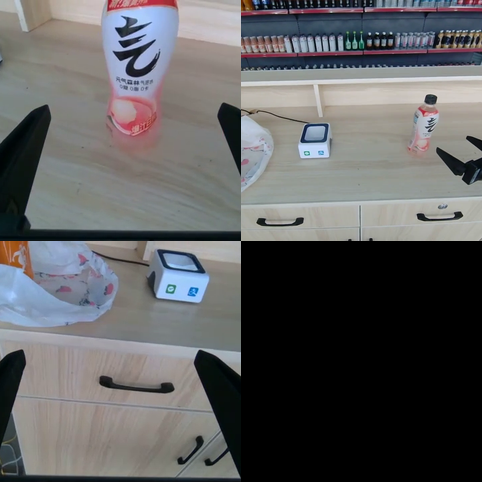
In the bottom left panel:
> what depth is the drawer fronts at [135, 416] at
0.440 meters.
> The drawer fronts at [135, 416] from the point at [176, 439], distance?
0.135 meters.
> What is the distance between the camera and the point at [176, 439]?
0.509 meters.
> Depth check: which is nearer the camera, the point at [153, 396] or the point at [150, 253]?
The point at [153, 396].
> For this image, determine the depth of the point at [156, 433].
0.487 meters.
